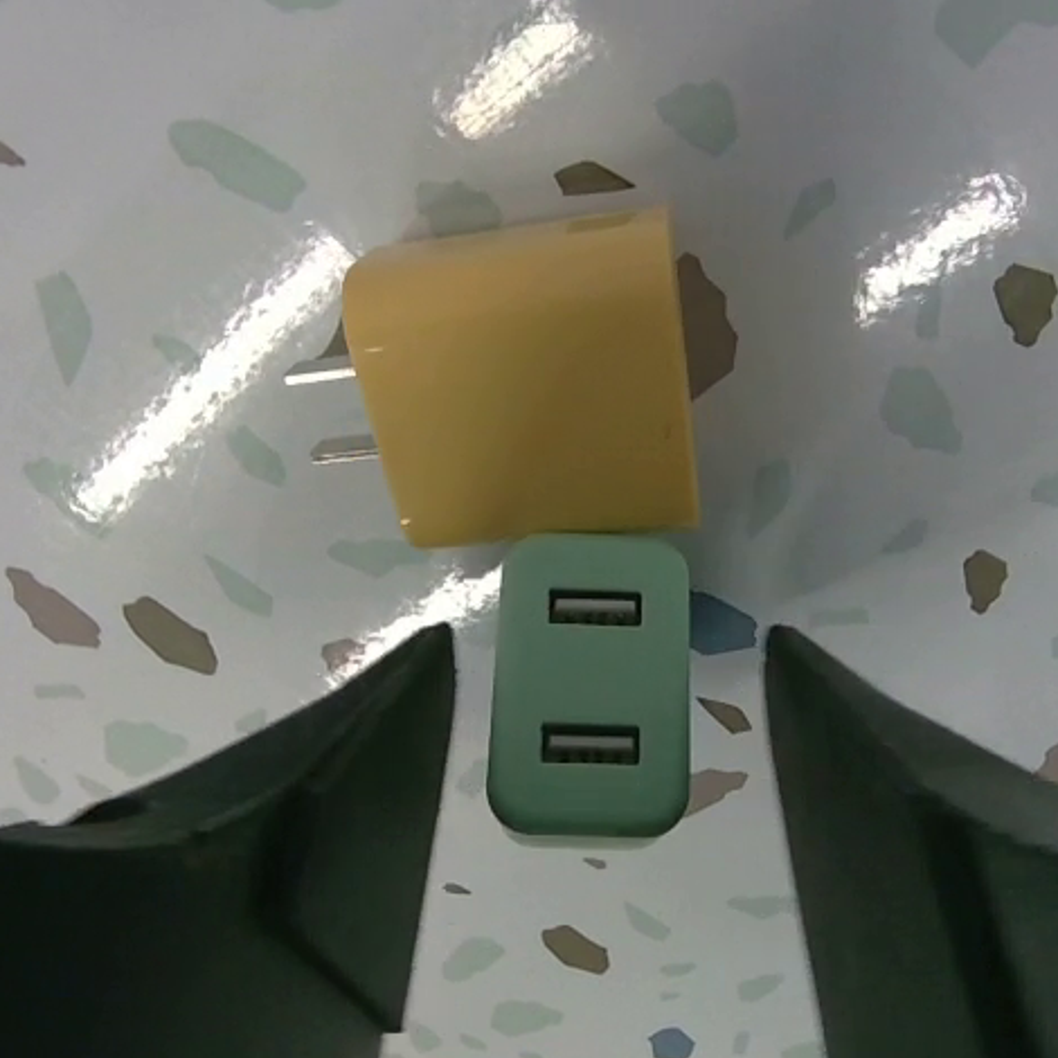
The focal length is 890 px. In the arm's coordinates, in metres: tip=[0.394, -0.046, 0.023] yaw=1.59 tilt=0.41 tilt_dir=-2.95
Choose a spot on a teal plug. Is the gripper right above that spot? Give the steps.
Teal plug: at (590, 658)
Spot straight below the gripper: (608, 649)
Offset right in the picture ≈ 0.000 m
Offset up in the picture ≈ 0.018 m
Picture right, in the arm's axes = (cos(yaw), sin(yaw)) = (cos(1.59), sin(1.59)) = (-0.019, 1.000)
Picture up, in the arm's axes = (-sin(yaw), cos(yaw)) = (-1.000, -0.019)
Move = offset right × picture right + offset up × picture up = 0.000 × (-0.019, 1.000) + 0.018 × (-1.000, -0.019) = (-0.018, 0.000) m
Target = tip + move = (0.394, -0.046) + (-0.018, 0.000) = (0.376, -0.046) m
Distance to move = √((-0.018)² + 0.000²) = 0.018 m
Lined up (within 0.02 m)? 0.018 < 0.02, so yes
